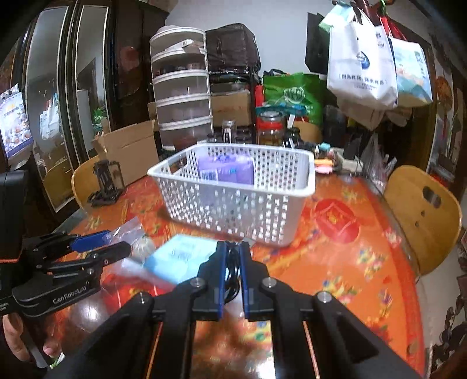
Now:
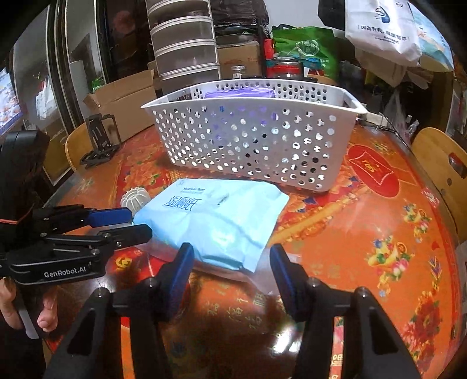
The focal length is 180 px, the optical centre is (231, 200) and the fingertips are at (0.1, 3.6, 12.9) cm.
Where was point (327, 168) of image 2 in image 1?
[285, 231]
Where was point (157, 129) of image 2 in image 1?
[160, 191]
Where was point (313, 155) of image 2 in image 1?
[274, 223]
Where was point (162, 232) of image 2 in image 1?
[168, 274]
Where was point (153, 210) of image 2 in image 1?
[158, 259]
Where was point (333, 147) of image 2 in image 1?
[287, 218]
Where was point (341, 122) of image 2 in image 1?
[292, 201]
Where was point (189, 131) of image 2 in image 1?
[185, 198]
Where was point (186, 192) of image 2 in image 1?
[183, 247]
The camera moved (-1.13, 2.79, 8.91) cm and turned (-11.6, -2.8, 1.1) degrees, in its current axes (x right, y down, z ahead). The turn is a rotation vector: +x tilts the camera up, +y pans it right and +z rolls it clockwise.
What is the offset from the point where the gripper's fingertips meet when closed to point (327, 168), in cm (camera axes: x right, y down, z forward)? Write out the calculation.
Match in image 1: (285, 231)
Lens distortion: too large to triangulate
Estimated depth ≈ 18.3 cm
Right of the camera ≈ 11.1 cm
Down from the camera ≈ -3.7 cm
Offset = (right, down, depth) − fingertips = (11.1, -3.7, 18.3) − (0.1, 3.6, 12.9) = (11.0, -7.3, 5.4) cm
Between the fingers? no
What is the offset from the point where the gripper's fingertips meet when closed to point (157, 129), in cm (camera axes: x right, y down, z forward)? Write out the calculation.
Match in image 1: (160, 191)
Lens distortion: too large to triangulate
Estimated depth ≈ 24.7 cm
Right of the camera ≈ -11.5 cm
Down from the camera ≈ -11.1 cm
Offset = (right, down, depth) − fingertips = (-11.5, -11.1, 24.7) − (0.1, 3.6, 12.9) = (-11.6, -14.7, 11.8) cm
Between the fingers? no
